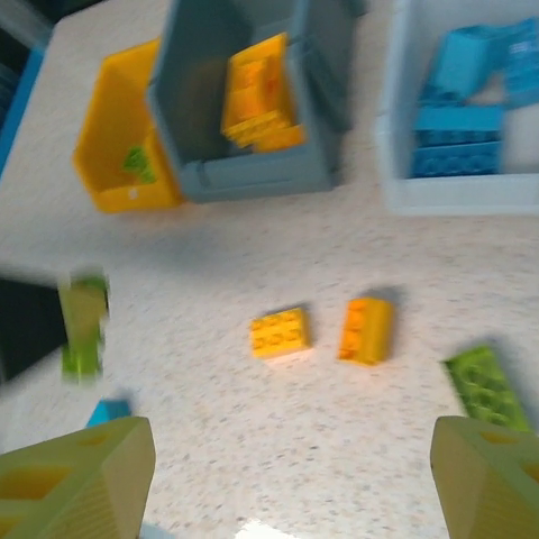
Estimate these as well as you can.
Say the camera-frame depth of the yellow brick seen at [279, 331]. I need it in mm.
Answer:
around 361 millimetres
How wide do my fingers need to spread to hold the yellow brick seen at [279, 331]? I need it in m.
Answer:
around 0.051 metres
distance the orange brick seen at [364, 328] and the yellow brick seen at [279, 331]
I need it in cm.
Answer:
around 7.6 centimetres
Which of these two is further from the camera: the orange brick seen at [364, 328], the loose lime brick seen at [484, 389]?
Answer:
the orange brick
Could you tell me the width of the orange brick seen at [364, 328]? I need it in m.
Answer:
around 0.037 metres
